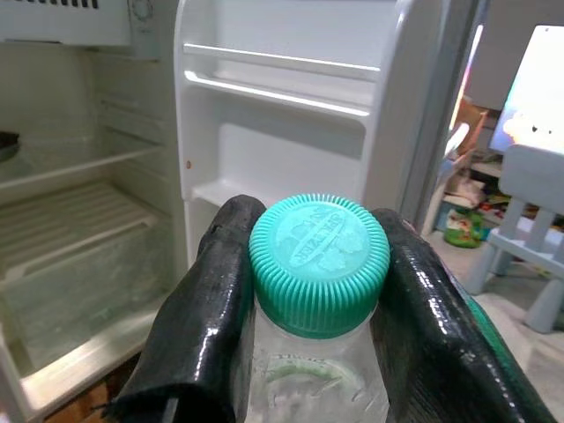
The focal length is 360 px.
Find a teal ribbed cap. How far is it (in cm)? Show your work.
Location: (320, 250)
Edge pixels: (319, 194), (319, 337)
Apparent size = 337 - 194 = 143 px
Physical size ≈ 3.2 cm
Depth = focal length × physical size / apparent size = 360 × 3.2 / 143 = 8.1 cm
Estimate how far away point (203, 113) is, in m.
0.59
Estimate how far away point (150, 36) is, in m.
0.65
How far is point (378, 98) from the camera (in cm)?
35.2
